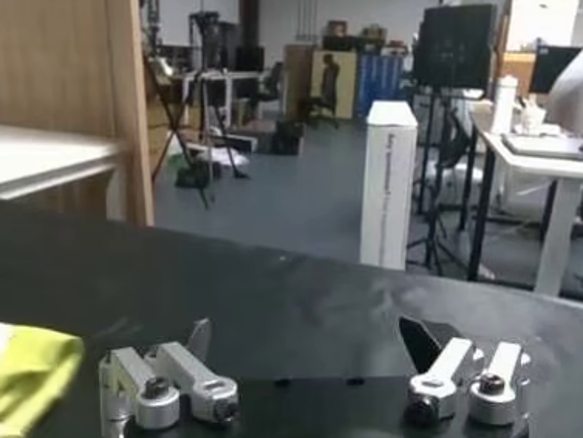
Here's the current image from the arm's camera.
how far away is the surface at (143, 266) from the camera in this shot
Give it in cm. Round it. 58 cm
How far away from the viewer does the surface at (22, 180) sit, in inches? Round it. 40 in
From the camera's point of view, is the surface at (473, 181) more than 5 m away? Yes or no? no
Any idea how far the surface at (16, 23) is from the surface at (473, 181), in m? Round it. 3.03 m
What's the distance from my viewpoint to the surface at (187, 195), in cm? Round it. 370 cm
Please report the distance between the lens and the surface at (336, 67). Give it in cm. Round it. 700 cm
